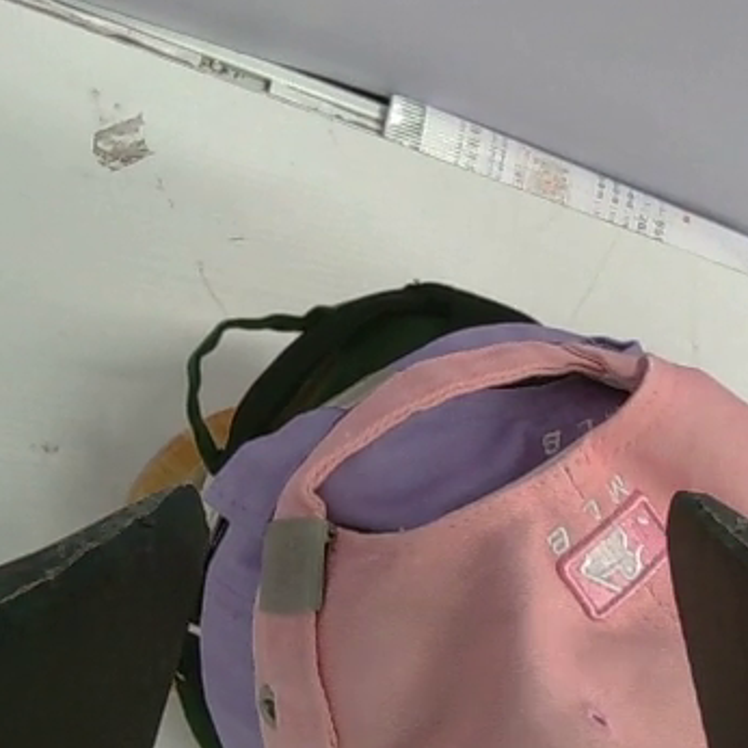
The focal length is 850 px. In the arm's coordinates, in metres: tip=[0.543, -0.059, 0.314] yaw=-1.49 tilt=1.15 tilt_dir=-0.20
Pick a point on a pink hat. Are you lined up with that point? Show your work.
Pink hat: at (487, 742)
Spot straight below the gripper: (331, 522)
Offset right in the image: about 0.025 m
Offset up in the image: about -0.045 m
Image right, in the arm's axes = (cos(yaw), sin(yaw)) = (cos(-1.49), sin(-1.49)) = (0.081, -0.997)
Image up, in the arm's axes = (-sin(yaw), cos(yaw)) = (0.997, 0.081)
Move = offset right * image right + offset up * image up = 0.025 * (0.081, -0.997) + (-0.045) * (0.997, 0.081) = (-0.043, -0.029) m
Target = tip + move = (0.543, -0.059) + (-0.043, -0.029) = (0.500, -0.088) m
Length of the move = sqrt((-0.043)^2 + (-0.029)^2) = 0.052 m
Lined up (within 0.02 m)? 0.052 >= 0.02, so no
